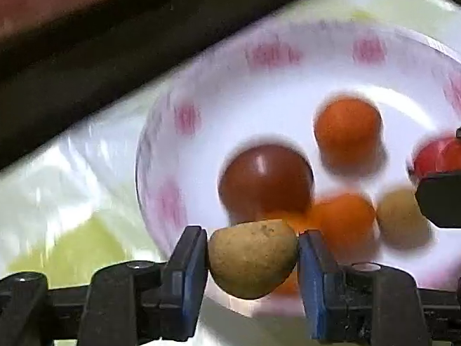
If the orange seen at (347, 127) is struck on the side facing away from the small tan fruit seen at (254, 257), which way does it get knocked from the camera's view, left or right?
Left.

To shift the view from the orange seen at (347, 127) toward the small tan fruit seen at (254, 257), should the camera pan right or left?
Left.

